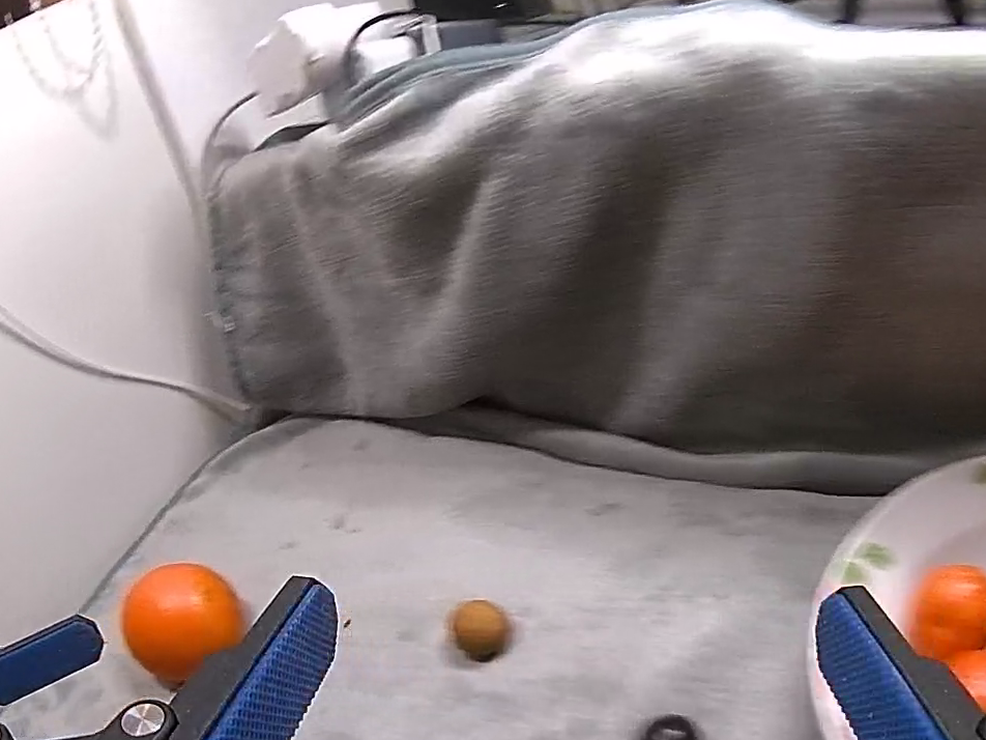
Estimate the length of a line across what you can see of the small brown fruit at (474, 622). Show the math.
Actual size ≈ 2.8 cm
Edge pixels: (457, 605), (503, 651)
Apparent size = √((503 - 457)² + (651 - 605)²) = 65 px
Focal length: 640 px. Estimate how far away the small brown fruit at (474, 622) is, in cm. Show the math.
Distance from the camera = focal length × actual size / apparent size = 640 × 2.8 / 65 = 27.6 cm
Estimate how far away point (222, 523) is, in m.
0.384
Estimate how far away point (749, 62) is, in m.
0.198
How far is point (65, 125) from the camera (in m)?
0.310
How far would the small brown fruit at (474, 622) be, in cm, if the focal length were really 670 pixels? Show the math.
Distance from the camera = focal length × actual size / apparent size = 670 × 2.8 / 65 = 28.9 cm
